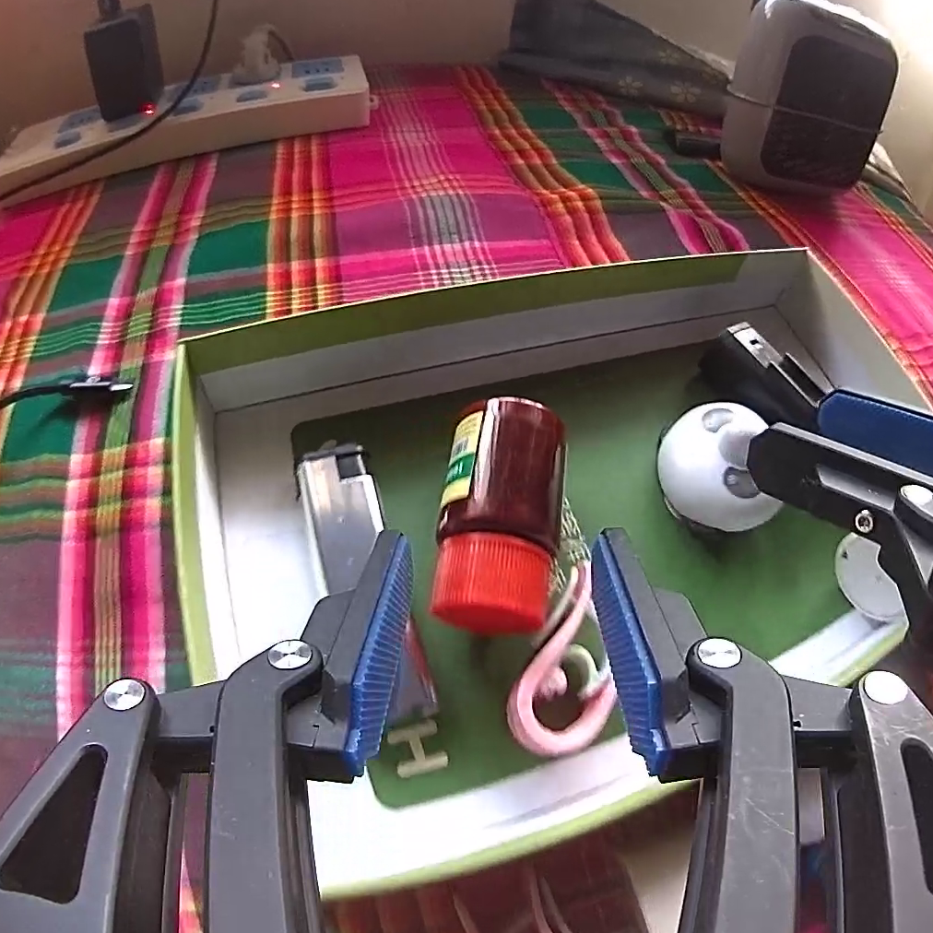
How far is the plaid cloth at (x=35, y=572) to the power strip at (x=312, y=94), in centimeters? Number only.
28.0
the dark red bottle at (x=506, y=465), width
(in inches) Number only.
1.1
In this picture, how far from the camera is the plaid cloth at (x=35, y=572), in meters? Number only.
0.129
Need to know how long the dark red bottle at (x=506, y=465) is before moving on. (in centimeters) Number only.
6.0
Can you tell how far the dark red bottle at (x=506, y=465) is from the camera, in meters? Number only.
0.137
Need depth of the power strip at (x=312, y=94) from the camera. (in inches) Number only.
11.1
